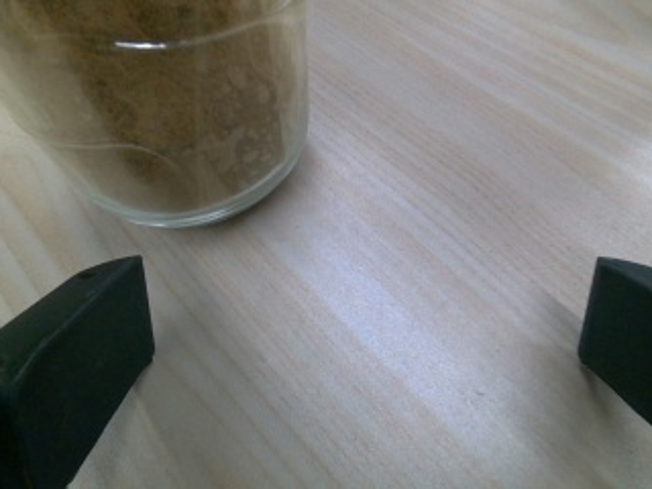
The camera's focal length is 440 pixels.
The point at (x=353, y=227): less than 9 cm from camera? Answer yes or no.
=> no
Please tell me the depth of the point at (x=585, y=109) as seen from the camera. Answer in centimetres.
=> 16.4 cm
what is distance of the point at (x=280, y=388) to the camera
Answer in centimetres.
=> 11.9 cm
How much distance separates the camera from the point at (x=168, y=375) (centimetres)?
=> 12.0 cm
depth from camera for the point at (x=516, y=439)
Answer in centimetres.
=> 11.2 cm
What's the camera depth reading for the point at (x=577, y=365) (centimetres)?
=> 12.0 cm
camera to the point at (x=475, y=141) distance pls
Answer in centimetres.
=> 15.8 cm
